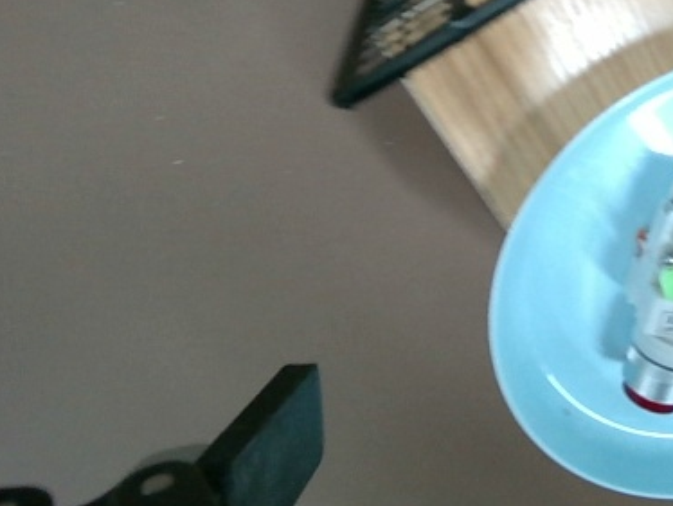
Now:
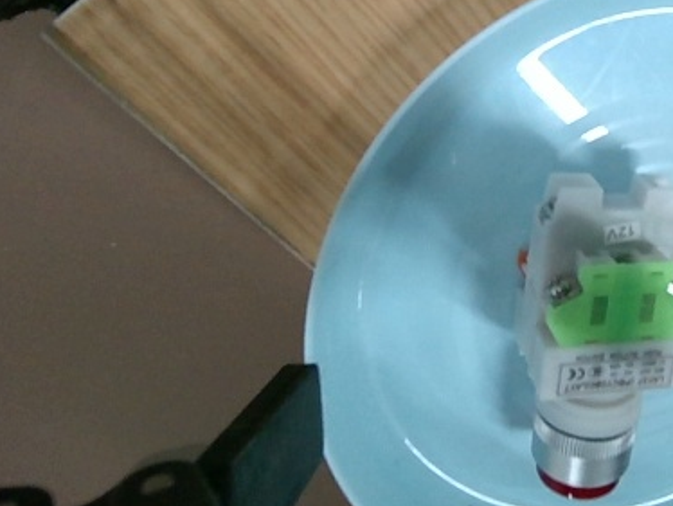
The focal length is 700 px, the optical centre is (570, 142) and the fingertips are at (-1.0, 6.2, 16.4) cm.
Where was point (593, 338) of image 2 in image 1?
out of view
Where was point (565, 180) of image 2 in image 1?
out of view
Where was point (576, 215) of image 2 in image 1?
out of view
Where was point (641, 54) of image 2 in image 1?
out of view
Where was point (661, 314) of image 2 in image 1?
out of view
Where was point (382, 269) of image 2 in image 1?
[545, 228]
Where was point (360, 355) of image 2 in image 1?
[521, 285]
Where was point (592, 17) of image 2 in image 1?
out of view
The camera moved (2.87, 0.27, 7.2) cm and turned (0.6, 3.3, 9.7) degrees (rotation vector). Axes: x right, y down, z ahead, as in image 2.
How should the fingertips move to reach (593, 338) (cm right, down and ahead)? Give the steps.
Same point in image 1: out of view, so can't triangulate
Estimated depth ≈ 15.8 cm
Right of the camera = (x - centre x) × depth / focal length = (593 - 570) × 15.8 / 700 = 0.5 cm
Down from the camera = (y - centre y) × depth / focal length = (338 - 142) × 15.8 / 700 = 4.4 cm
From the fingertips = (right, down, depth) - fingertips = (0.5, 4.4, 15.8) - (-1.0, 6.2, 16.4) = (1.5, -1.8, -0.6) cm
If I closed now, would that point be between the fingertips? no
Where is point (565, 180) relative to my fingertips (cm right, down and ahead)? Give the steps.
Same point in image 1: out of view, so can't triangulate
Estimated depth ≈ 16.0 cm
Right of the camera = (x - centre x) × depth / focal length = (565 - 570) × 16.0 / 700 = -0.1 cm
Down from the camera = (y - centre y) × depth / focal length = (180 - 142) × 16.0 / 700 = 0.9 cm
From the fingertips = (right, down, depth) - fingertips = (-0.1, 0.9, 16.0) - (-1.0, 6.2, 16.4) = (0.9, -5.3, -0.4) cm
If I closed now, would that point be between the fingertips? no
